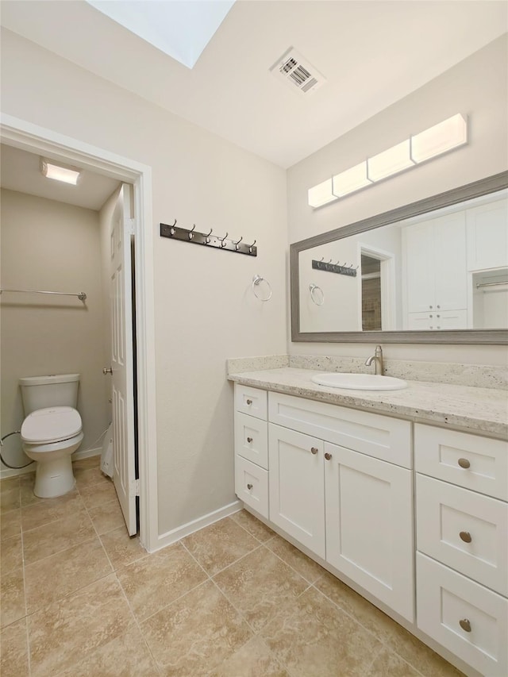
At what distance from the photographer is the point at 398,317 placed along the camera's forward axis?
1.57 metres

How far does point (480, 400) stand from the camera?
3.50ft

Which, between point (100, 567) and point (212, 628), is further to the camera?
point (100, 567)

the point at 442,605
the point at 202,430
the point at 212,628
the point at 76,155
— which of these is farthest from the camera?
the point at 202,430

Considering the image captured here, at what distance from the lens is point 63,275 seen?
2.68m

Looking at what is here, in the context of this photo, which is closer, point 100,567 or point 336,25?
point 336,25

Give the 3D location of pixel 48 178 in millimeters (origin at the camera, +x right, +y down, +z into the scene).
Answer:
(-1544, -1207, 2199)

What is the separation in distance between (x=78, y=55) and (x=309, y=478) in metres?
2.17

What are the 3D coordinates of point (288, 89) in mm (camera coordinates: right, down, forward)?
(175, -1264, 1482)

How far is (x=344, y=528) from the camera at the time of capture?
1.22m

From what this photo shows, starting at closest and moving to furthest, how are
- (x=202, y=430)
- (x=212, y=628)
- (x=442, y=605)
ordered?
(x=442, y=605) < (x=212, y=628) < (x=202, y=430)

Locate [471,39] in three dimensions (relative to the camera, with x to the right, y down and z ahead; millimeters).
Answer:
(928, -1275, 1245)

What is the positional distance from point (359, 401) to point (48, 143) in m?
1.70

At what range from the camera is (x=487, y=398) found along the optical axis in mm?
1093

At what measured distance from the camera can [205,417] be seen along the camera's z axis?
176 cm

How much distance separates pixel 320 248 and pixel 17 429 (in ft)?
9.27

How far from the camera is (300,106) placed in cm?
159

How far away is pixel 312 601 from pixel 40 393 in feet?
7.97

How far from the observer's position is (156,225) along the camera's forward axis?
1569 millimetres

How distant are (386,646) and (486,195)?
1.83 m

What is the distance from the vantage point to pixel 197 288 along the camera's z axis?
171cm

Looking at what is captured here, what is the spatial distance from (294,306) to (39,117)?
5.46ft
